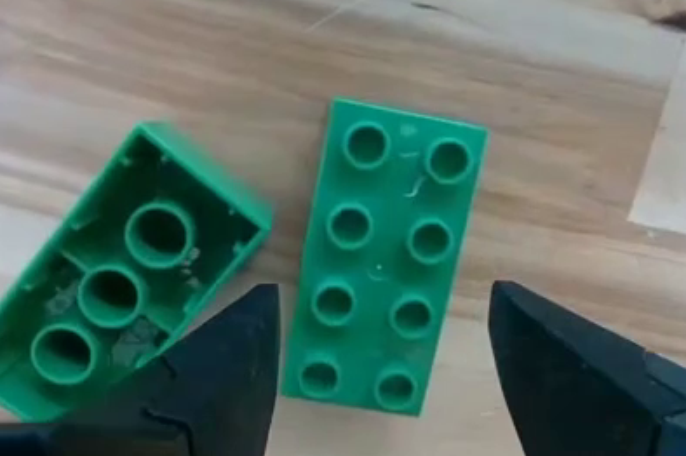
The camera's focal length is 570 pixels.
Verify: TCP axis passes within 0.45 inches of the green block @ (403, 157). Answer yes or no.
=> no
